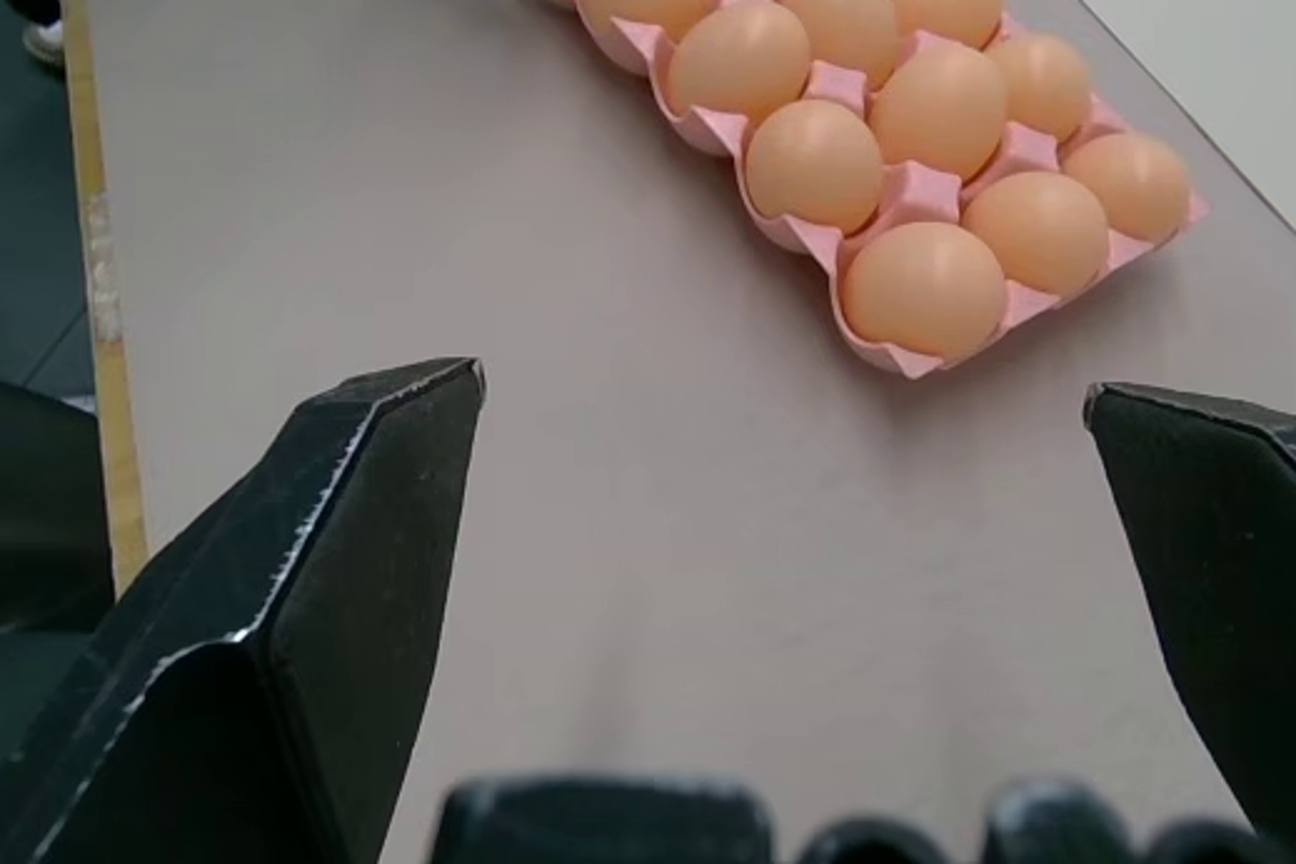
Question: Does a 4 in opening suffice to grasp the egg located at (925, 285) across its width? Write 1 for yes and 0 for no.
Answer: 1

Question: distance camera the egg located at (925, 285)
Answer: 9.9 in

